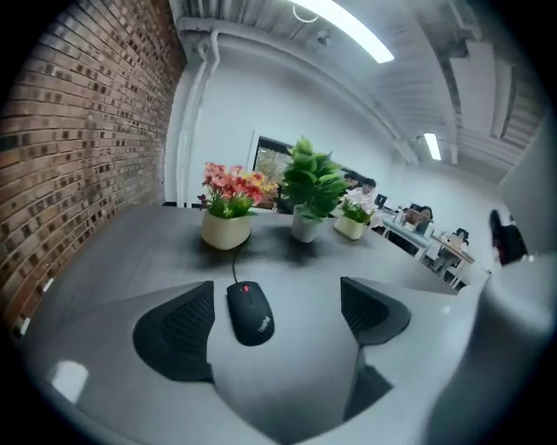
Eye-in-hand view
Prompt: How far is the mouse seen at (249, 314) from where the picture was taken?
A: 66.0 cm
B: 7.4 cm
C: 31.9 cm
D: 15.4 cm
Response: D

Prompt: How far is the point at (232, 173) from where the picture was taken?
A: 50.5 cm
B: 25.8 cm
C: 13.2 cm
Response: B

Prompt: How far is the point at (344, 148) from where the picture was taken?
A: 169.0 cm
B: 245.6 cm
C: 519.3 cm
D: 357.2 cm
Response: B

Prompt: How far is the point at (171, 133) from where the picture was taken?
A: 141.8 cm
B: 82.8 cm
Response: A

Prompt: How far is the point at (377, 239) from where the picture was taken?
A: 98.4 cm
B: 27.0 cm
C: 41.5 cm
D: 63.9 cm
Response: D

